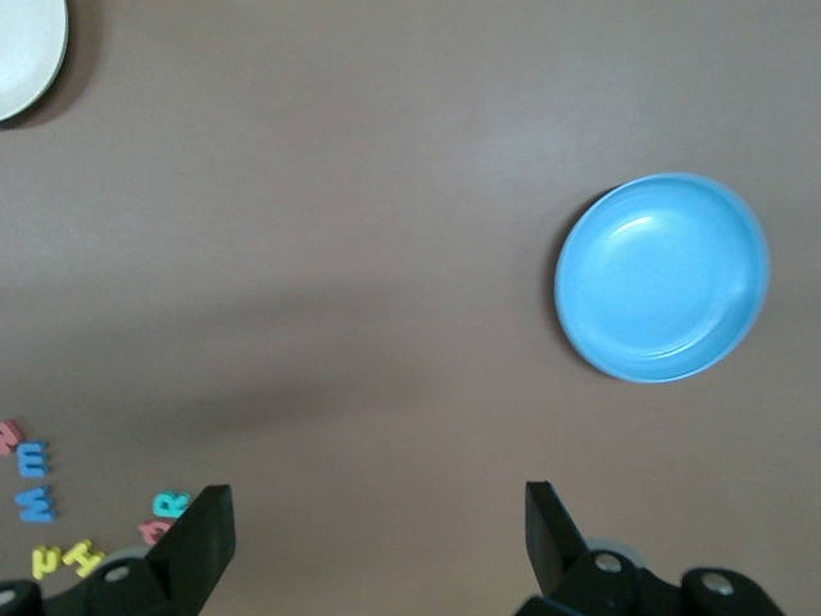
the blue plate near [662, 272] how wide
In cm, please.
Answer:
19.9 centimetres
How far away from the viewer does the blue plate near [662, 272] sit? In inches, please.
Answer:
18.9 inches
